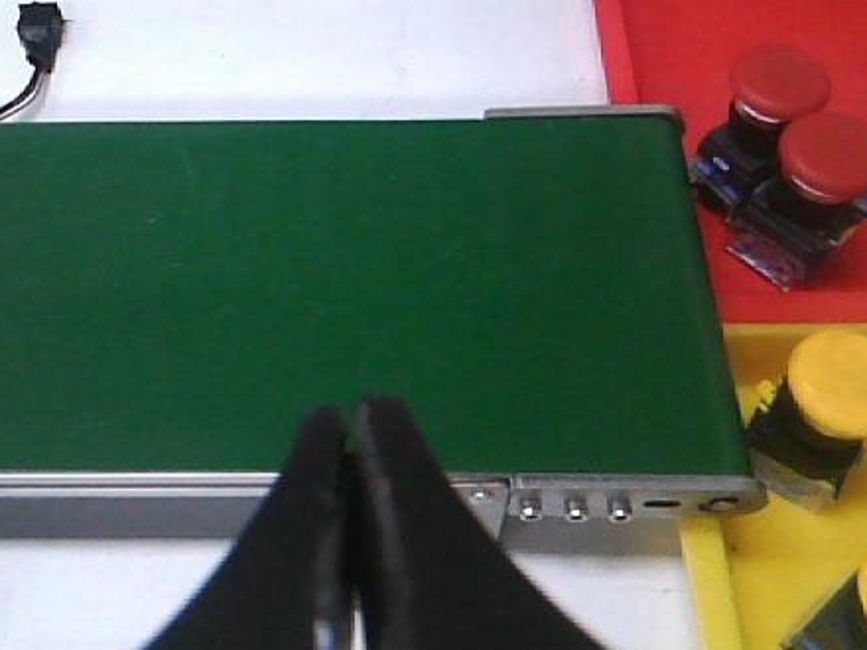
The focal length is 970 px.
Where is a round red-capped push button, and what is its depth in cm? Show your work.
Pixel: (834, 158)
Endpoints: (797, 121), (865, 189)
Size in pixels = sqrt((865 - 797)**2 + (189 - 121)**2) = 96 px
Physical size ~ 3.5 cm
Distance from the camera = focal length * physical size / size in pixels = 970 * 3.5 / 96 = 35.4 cm
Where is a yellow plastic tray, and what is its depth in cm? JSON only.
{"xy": [765, 566], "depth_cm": 35.4}
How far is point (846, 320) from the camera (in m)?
0.374
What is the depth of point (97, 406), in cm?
33.0
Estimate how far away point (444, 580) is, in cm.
7.5
